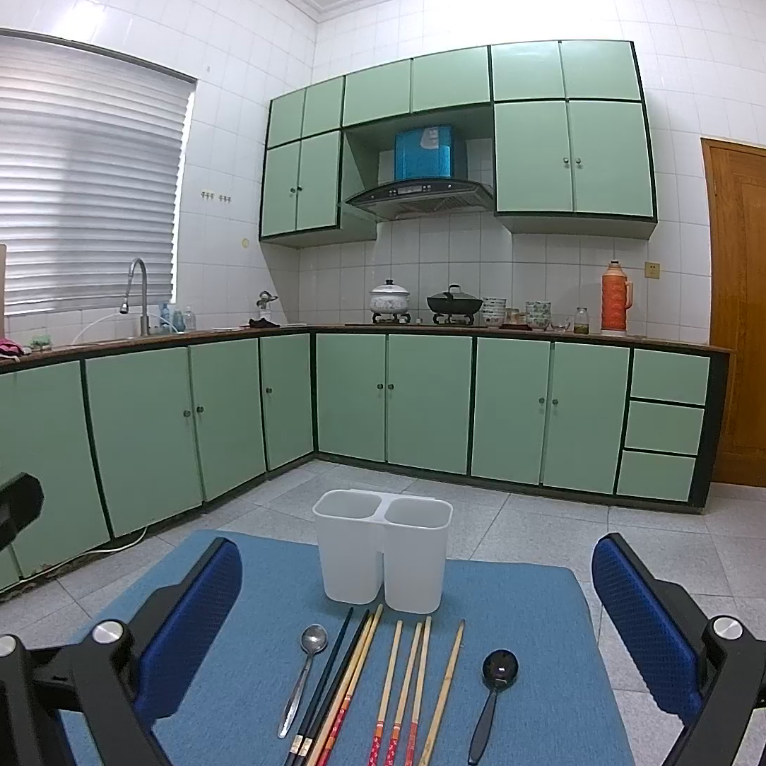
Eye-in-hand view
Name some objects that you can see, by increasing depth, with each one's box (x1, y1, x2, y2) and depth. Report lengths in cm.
- black spoon: [468, 649, 519, 766]; 36.2 cm
- metal spoon: [278, 624, 327, 738]; 40.9 cm
- orange thermos: [601, 260, 633, 335]; 174.2 cm
- range hood: [346, 177, 495, 220]; 210.3 cm
- white cooking pot: [370, 279, 410, 315]; 237.2 cm

